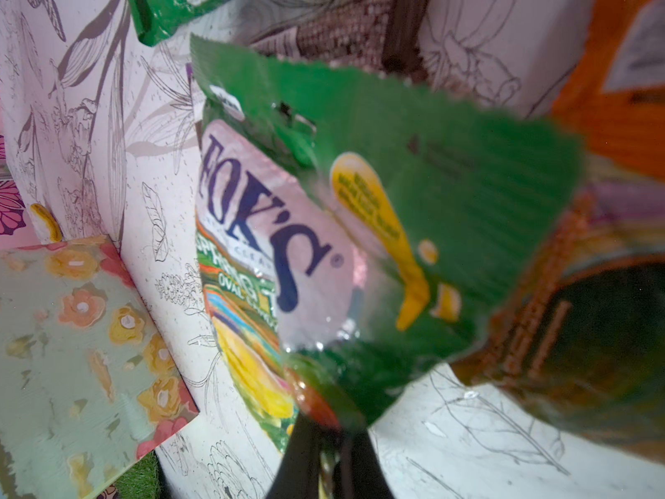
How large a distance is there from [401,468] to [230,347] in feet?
0.34

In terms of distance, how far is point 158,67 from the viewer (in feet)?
0.56

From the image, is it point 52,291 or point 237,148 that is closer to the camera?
point 237,148

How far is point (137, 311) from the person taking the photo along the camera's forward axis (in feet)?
0.93

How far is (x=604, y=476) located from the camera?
0.09 m

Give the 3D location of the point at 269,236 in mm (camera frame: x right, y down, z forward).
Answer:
(-18, -3, 78)

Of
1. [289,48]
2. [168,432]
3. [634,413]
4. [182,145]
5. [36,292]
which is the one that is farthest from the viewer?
[168,432]

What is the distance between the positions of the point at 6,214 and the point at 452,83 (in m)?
0.92

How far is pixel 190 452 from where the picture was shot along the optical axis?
333mm

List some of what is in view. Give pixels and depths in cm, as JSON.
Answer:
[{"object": "orange packet", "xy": [647, 109], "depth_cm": 4.5}]

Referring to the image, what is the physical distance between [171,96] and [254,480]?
29.0 centimetres

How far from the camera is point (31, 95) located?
13.78 inches

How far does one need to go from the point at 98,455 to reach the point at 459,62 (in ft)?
1.05

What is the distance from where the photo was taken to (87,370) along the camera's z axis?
225 mm

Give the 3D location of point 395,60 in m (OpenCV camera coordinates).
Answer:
(0.020, -0.055, 0.086)

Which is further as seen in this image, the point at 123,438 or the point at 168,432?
the point at 168,432

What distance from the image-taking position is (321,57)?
9.0 cm

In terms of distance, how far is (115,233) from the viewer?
0.962ft
